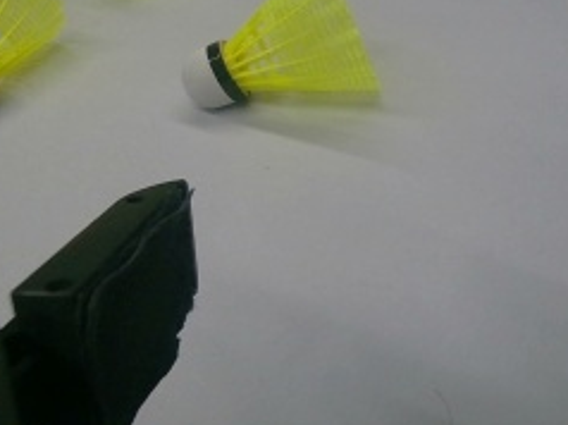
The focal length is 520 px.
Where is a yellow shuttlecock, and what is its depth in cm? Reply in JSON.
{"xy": [294, 51], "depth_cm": 20.9}
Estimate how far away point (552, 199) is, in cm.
17.9
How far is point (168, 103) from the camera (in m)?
0.237
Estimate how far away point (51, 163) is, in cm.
21.0
